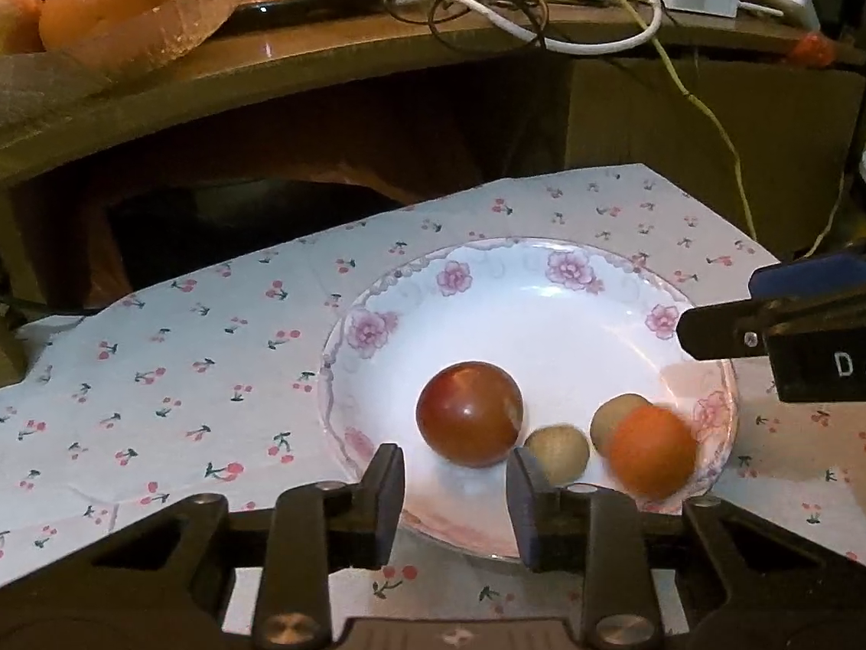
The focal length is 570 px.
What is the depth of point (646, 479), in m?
0.19
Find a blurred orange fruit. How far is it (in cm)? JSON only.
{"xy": [652, 451], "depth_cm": 19.2}
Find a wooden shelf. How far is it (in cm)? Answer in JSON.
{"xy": [314, 64], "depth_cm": 29.8}
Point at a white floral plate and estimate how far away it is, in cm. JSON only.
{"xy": [529, 294], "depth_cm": 30.4}
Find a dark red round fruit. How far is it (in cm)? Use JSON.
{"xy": [469, 413], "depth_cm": 21.5}
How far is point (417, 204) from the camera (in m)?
0.42
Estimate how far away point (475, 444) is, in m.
0.22
